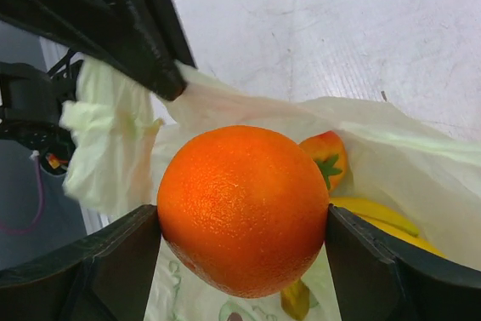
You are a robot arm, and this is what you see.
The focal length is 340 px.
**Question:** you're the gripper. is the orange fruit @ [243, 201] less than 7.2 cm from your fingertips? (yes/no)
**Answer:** Yes

